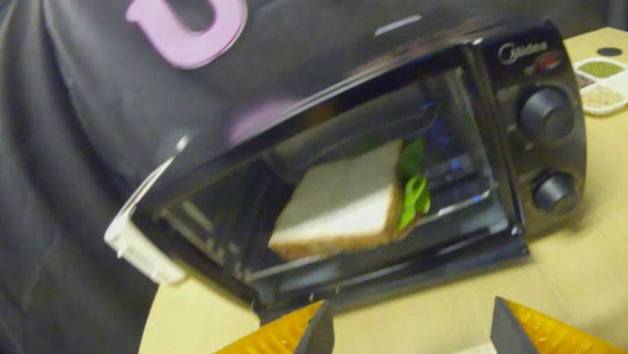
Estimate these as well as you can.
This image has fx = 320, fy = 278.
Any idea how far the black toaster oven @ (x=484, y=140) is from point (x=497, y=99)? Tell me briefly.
Estimated: 3.3 centimeters.
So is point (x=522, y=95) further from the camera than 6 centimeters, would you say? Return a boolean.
true
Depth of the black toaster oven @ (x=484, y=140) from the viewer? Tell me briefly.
About 16.3 centimeters.
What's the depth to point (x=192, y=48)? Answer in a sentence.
I'd estimate 62.7 centimeters.
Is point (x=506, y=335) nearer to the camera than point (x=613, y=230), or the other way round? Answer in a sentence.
It's point (x=506, y=335).
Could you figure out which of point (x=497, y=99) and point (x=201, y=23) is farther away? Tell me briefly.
Probably point (x=201, y=23).
